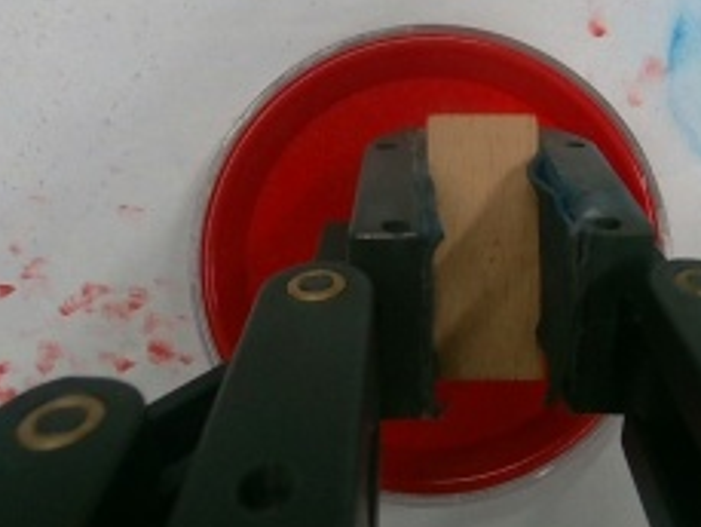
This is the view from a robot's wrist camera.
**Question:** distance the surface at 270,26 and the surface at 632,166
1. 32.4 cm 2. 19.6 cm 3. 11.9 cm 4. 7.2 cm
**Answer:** 4

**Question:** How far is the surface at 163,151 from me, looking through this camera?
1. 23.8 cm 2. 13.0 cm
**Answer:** 2

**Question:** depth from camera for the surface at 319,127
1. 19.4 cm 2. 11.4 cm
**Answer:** 2

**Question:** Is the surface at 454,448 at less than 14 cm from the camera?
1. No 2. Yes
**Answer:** 2

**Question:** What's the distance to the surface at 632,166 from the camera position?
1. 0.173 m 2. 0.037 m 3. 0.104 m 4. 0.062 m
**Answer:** 3

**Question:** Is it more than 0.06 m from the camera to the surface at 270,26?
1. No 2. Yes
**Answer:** 2

